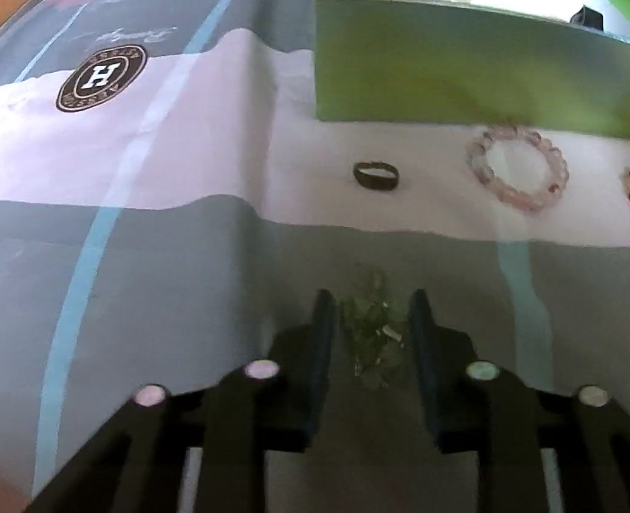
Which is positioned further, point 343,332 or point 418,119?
point 418,119

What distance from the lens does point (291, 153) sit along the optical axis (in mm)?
179

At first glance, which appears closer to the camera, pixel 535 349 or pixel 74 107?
pixel 535 349

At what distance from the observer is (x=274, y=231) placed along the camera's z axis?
159 millimetres

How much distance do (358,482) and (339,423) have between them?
23 millimetres

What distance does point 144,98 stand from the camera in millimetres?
209

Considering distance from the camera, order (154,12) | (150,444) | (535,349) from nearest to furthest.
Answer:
(150,444), (535,349), (154,12)

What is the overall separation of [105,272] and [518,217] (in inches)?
7.66

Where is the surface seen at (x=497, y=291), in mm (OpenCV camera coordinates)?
(74, 16, 141)

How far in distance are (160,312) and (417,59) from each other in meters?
0.16

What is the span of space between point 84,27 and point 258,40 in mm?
230

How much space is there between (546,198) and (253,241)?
142 millimetres

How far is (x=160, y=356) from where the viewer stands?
0.448ft

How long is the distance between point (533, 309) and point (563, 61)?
12.2 cm

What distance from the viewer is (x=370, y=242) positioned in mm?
155

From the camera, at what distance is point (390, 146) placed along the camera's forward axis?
178 millimetres

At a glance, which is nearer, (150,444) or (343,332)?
(150,444)

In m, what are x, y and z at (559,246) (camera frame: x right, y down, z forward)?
(0.113, -0.001, 0.146)

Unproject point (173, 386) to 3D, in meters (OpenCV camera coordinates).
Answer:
(-0.055, 0.051, 0.131)

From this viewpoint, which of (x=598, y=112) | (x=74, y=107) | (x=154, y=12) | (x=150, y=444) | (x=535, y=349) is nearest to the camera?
(x=150, y=444)

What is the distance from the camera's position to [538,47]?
0.13m

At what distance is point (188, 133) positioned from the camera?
18.9 cm

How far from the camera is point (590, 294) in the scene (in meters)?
0.13
